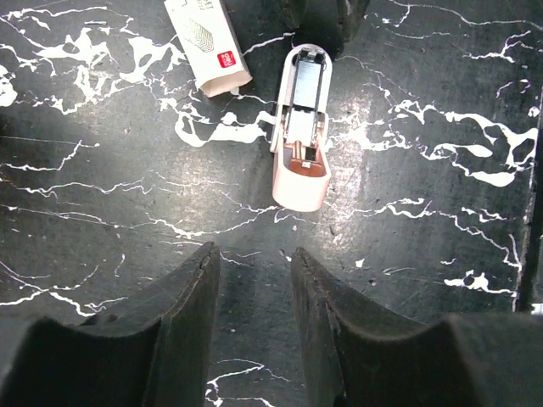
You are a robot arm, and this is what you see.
### Report the depth value at pixel <57, 228>.
20.2 cm

### Find the distance between pixel <202, 173> and the camera.
21.0 cm

### Any idea how far pixel <273, 223> is from the opened stapler at pixel <302, 136>?
5.2 cm

### Depth of the opened stapler at pixel <302, 136> from the viewer?
19.5 cm

### Tell me the distance from the camera to pixel <273, 223>.
21.2 cm

### Please determine how far apart pixel <57, 228> and pixel <88, 164> are.
4.0 cm

### Tell me how far into the scene pixel <456, 220> sits, measured from the camera.
22.1 cm

